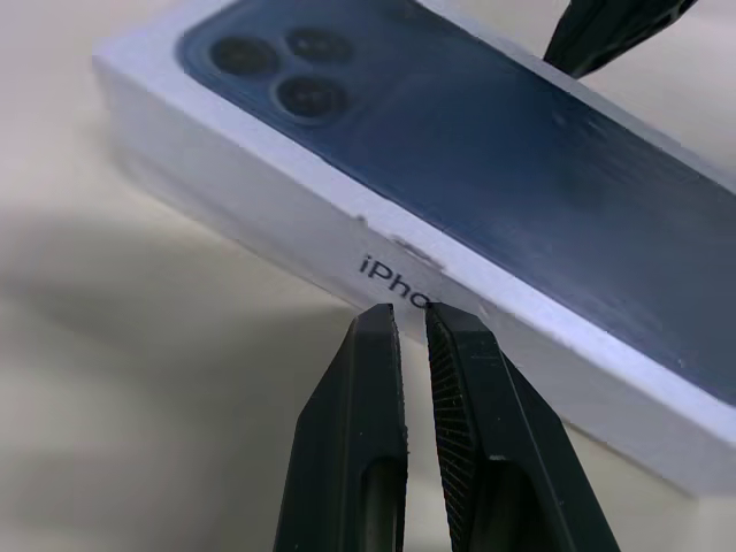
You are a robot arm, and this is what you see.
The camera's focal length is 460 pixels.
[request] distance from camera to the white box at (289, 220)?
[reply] 9.9 cm
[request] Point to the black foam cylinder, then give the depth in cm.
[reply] This image doesn't seem to have a black foam cylinder in it.
